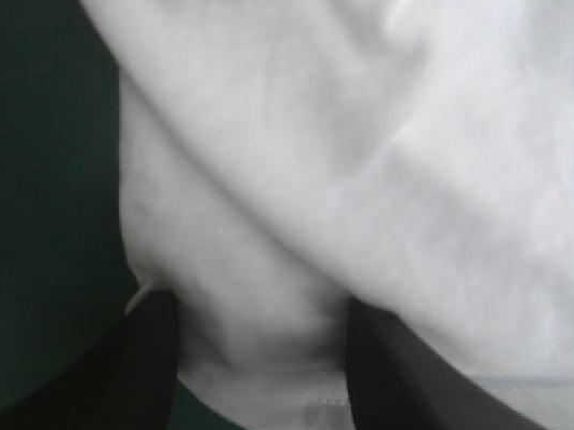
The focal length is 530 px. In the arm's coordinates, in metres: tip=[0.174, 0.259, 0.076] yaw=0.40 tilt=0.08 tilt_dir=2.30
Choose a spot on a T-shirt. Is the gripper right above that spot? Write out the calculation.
T-shirt: at (268, 389)
Spot straight below the gripper: (261, 331)
Offset right in the image ≈ 0.002 m
Offset up in the image ≈ -0.013 m
Image right, in the arm's axes = (cos(yaw), sin(yaw)) = (cos(0.40), sin(0.40)) = (0.921, 0.389)
Image up, in the arm's axes = (-sin(yaw), cos(yaw)) = (-0.389, 0.921)
Move = offset right × image right + offset up × image up = 0.002 × (0.921, 0.389) + (-0.013) × (-0.389, 0.921) = (0.007, -0.011) m
Target = tip + move = (0.174, 0.259) + (0.007, -0.011) = (0.181, 0.248) m
Length of the move = √(0.007² + (-0.011)²) = 0.013 m
Lined up (within 0.02 m)? 0.013 < 0.02, so yes
